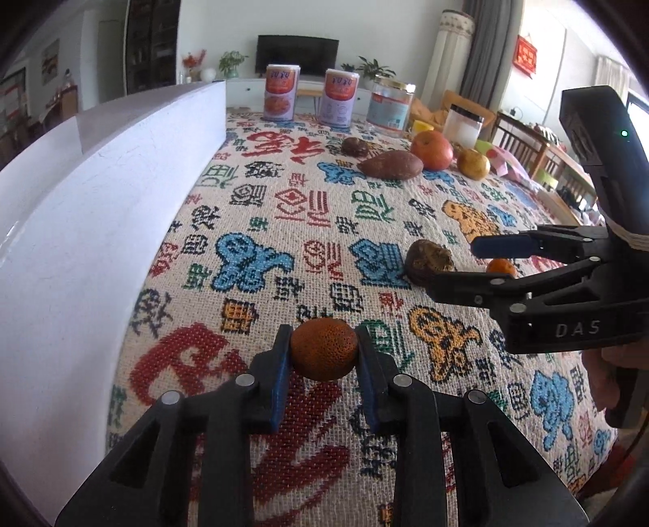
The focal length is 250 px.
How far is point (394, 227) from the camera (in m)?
0.23
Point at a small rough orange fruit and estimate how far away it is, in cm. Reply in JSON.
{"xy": [323, 354], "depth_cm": 10.0}
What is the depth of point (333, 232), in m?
0.21
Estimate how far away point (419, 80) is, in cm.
217.1
